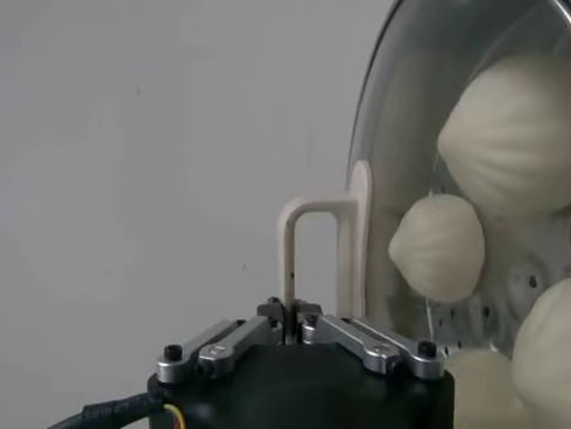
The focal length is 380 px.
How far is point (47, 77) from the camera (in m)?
0.468
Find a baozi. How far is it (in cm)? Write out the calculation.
Position in the image: (436, 246)
Endpoints: (399, 225), (481, 266)
Apparent size = sqrt((481 - 399)**2 + (266 - 225)**2) = 92 px
True size ~ 5.7 cm
Depth = focal length * true size / apparent size = 380 * 5.7 / 92 = 23.5 cm
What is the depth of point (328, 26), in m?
0.460
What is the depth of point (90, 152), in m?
0.487
